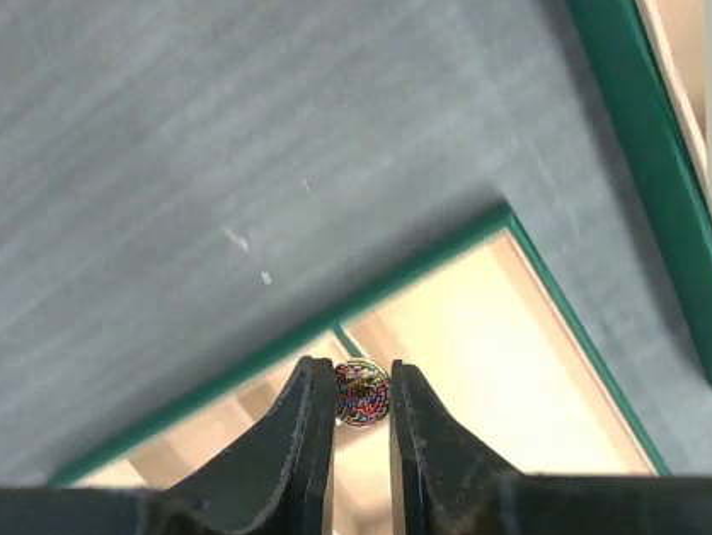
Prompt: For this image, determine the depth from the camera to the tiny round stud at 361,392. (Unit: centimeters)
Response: Around 14.9 centimeters.

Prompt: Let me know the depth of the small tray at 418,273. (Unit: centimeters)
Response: Around 21.5 centimeters.

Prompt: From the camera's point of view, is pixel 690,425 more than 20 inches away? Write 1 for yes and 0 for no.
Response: 0

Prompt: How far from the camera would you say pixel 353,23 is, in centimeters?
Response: Around 21.3 centimeters.

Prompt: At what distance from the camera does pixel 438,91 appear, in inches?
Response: Around 8.5 inches.

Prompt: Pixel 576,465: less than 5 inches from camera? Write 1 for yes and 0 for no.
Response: 0

